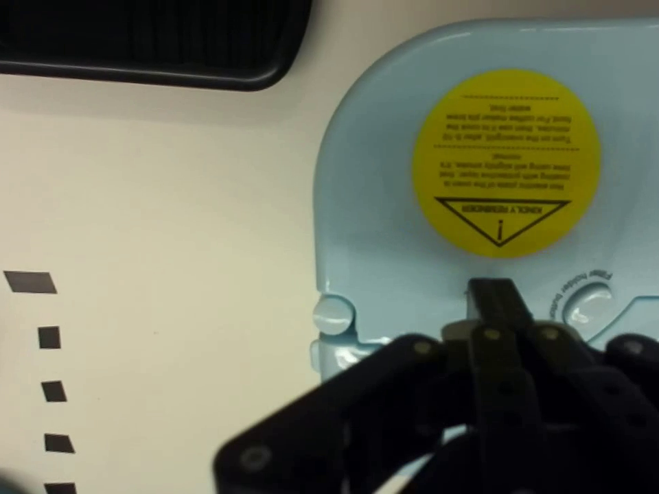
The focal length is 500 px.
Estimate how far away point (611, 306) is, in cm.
18.5
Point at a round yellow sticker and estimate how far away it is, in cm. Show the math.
Position in the image: (507, 148)
Edge pixels: (412, 163), (600, 163)
Span in pixels = 600 - 412 = 188 px
Actual span ~ 6.4 cm
Depth = focal length * actual span / span in pixels = 500 * 6.4 / 188 = 17.0 cm
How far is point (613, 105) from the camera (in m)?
0.169
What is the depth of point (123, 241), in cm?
39.4
